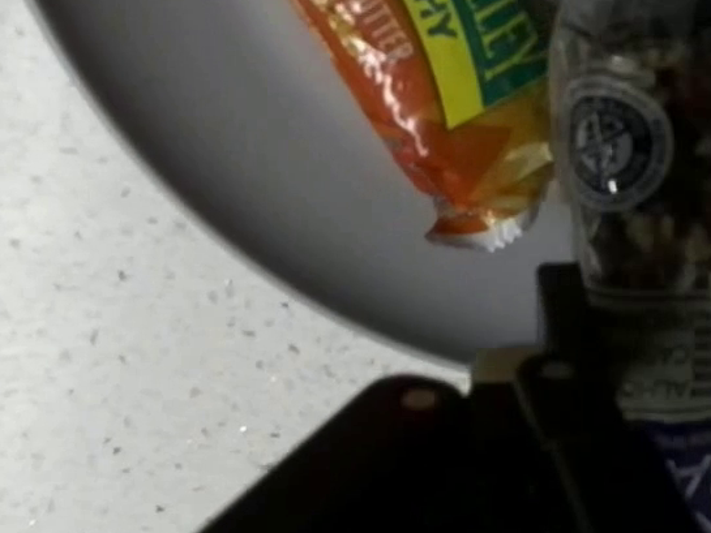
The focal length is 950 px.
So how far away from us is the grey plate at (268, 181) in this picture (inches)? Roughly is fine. roughly 8 inches
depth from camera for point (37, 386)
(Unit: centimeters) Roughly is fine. roughly 24 centimeters
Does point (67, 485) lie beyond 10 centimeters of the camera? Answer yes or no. yes
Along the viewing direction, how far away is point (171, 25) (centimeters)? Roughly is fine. roughly 19 centimeters
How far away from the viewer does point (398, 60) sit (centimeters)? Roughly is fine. roughly 17 centimeters
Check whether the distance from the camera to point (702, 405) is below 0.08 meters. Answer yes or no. no
